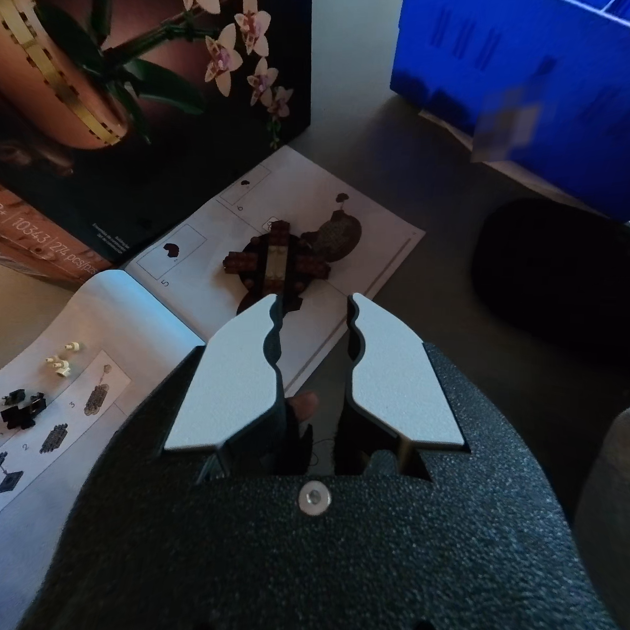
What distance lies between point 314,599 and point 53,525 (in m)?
0.22

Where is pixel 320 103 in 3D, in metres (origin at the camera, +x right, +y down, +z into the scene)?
(0.006, -0.237, 0.296)

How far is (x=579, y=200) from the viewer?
0.810 ft

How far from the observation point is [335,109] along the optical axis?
29.4 centimetres

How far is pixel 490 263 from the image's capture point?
0.728 feet

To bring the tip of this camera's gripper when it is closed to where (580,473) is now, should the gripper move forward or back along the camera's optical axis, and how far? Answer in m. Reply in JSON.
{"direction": "forward", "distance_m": 0.035}

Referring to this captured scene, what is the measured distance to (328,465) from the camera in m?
0.18

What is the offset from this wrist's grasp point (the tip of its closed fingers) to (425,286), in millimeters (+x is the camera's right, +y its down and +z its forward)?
(94, -16, 80)

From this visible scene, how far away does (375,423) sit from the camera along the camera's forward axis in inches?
2.64

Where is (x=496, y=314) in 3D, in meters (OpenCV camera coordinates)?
(0.149, 0.000, 0.217)

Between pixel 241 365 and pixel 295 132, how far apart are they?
27.5 centimetres

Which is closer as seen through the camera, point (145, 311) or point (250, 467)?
point (250, 467)

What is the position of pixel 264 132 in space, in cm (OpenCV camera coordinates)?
(-4.6, -16.7, 24.2)

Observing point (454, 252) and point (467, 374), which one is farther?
point (454, 252)

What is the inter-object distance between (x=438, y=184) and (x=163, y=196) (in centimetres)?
25.0

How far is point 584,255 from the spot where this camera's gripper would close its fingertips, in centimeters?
23.9

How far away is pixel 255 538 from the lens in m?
0.04

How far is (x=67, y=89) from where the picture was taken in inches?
5.24

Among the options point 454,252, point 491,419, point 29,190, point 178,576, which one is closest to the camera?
point 178,576

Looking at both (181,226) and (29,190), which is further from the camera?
(181,226)

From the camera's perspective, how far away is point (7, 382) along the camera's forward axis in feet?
0.62

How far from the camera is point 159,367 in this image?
191mm

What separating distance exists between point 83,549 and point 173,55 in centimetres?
22.6

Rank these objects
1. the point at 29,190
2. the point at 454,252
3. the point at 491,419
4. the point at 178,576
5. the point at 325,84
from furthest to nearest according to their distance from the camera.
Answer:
the point at 325,84 → the point at 454,252 → the point at 29,190 → the point at 491,419 → the point at 178,576

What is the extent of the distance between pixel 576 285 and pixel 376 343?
8.73 inches

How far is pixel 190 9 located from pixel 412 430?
23.4 cm

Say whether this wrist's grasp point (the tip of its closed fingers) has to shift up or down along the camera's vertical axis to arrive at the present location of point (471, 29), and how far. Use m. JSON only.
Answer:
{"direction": "up", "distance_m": 0.221}
